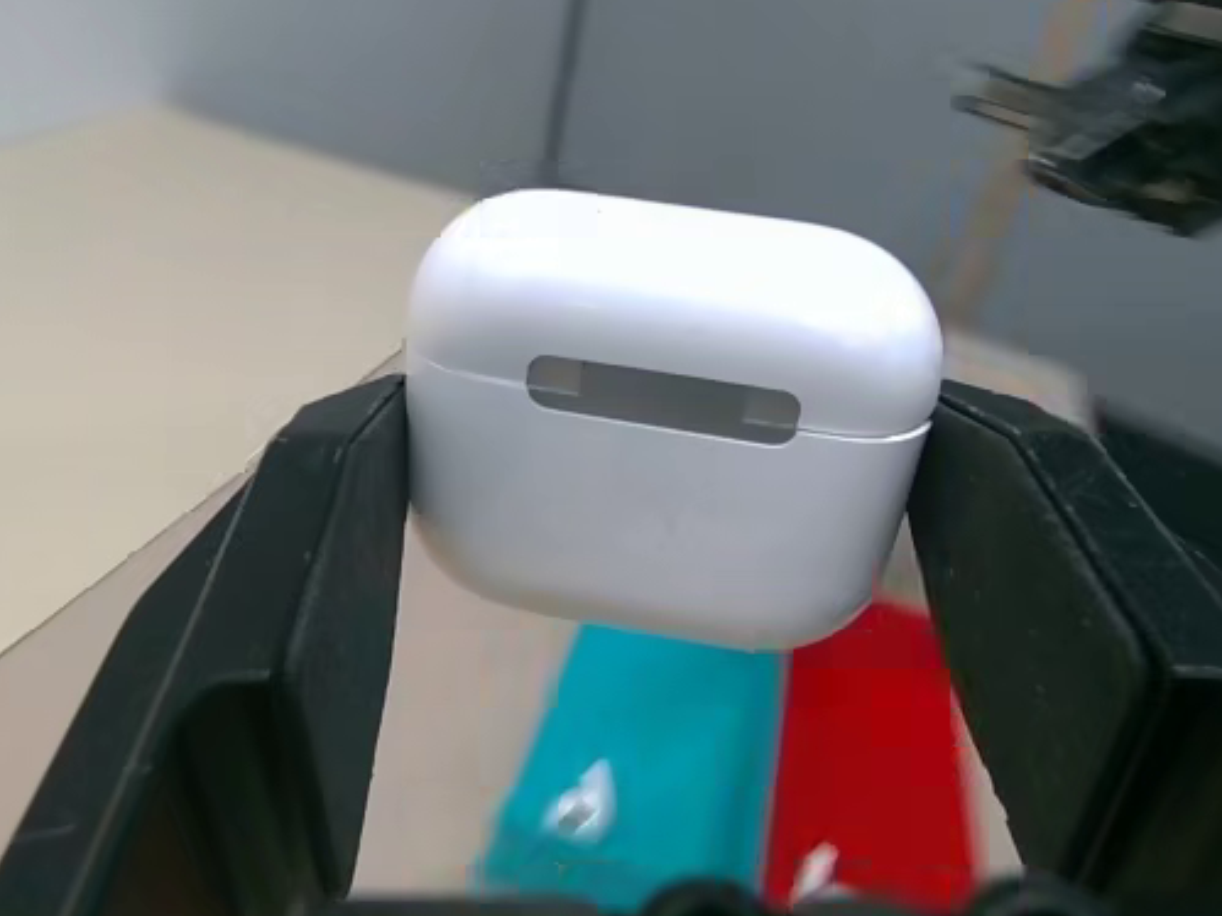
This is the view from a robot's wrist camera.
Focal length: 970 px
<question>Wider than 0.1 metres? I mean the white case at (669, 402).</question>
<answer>no</answer>
